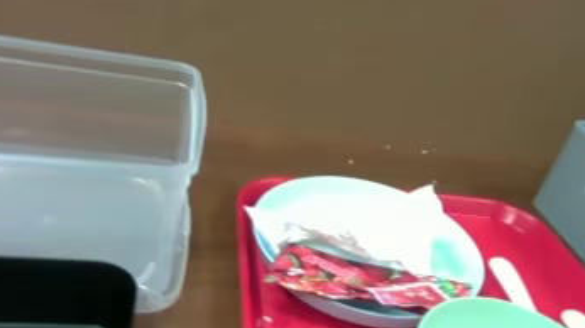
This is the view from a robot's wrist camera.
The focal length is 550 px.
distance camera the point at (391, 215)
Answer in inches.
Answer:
19 in
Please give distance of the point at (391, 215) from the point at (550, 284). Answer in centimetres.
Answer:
15 cm
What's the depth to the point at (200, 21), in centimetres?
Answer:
57 cm
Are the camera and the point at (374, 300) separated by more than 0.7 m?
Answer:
no
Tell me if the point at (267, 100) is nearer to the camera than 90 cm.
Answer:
yes
